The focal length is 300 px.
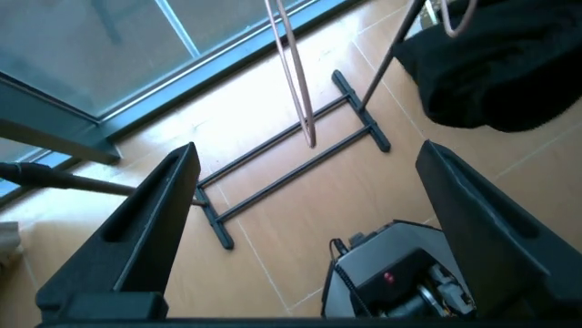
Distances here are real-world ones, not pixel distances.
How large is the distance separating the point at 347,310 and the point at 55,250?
1300 millimetres

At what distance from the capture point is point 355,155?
128.5cm

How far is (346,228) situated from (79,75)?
46.57 inches

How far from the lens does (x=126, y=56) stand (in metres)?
1.133

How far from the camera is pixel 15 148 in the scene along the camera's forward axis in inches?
48.02

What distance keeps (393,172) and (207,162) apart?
0.809m

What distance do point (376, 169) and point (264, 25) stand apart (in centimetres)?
83.2

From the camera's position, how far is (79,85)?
3.711 feet

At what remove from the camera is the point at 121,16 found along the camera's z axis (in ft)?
3.210

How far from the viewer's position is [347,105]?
1.343 metres

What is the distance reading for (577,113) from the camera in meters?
1.236

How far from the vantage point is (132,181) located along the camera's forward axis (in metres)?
1.313

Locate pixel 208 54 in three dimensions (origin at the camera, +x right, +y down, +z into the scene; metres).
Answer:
(-0.358, -0.491, 1.359)

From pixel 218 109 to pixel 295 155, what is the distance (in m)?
0.419

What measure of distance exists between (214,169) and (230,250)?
35.3 centimetres

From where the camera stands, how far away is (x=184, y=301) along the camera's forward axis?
3.848 feet

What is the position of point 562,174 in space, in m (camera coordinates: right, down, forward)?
(1.114, 0.056, 1.175)

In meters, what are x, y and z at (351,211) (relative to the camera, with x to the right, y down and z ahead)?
(0.269, 0.209, 1.226)
